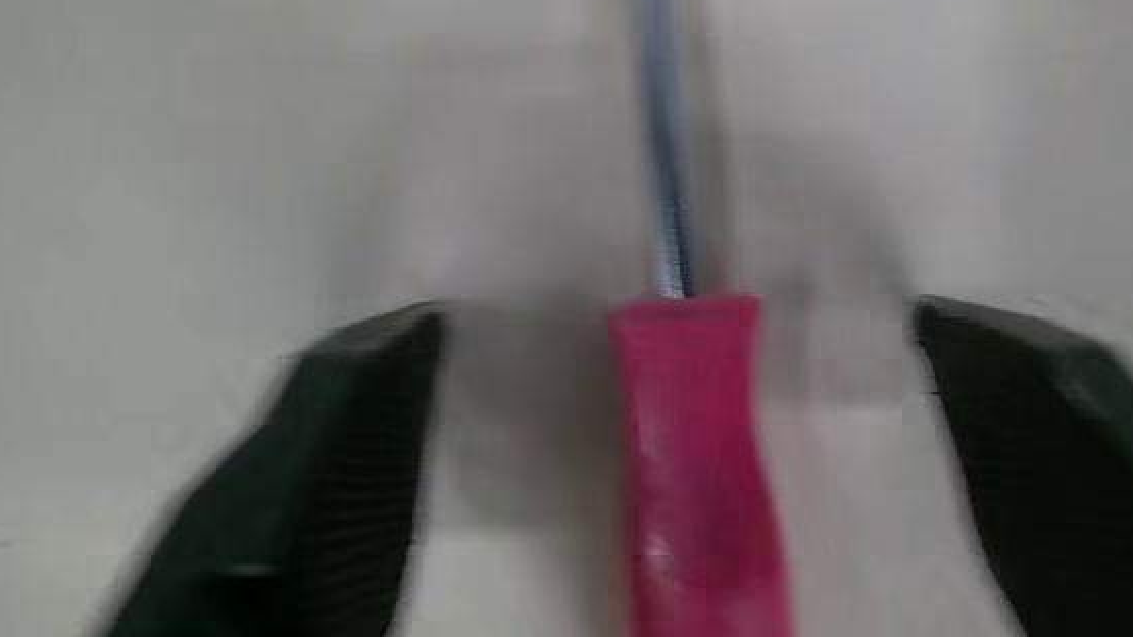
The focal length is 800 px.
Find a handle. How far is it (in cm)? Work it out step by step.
Location: (705, 566)
Opposite edges: (627, 530), (774, 521)
Size in the image = sqrt((774 - 627)^2 + (530 - 521)^2) = 147 px
True size: about 1.6 cm
Distance = focal length * true size / size in the image = 800 * 1.6 / 147 = 8.7 cm
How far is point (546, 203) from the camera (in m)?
0.10
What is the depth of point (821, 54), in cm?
10.1
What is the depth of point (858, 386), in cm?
10.1
